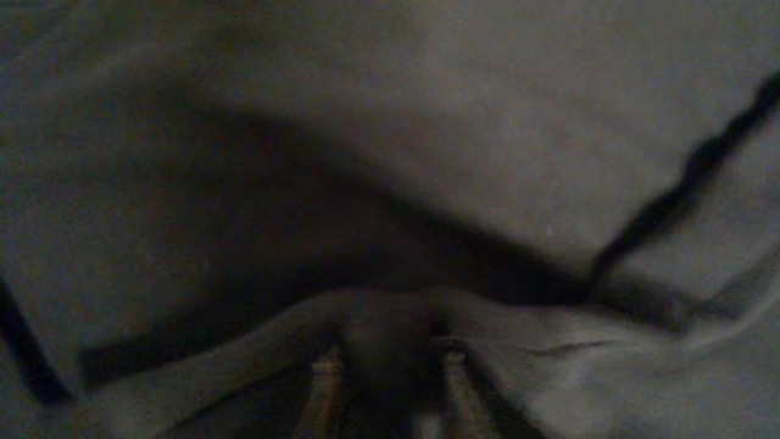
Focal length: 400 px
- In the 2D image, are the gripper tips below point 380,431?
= no
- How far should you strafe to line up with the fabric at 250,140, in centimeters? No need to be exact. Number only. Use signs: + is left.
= 6
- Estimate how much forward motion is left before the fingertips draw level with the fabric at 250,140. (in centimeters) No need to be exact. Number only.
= 9
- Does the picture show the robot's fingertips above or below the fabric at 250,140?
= below
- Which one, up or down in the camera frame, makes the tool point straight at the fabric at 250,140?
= up
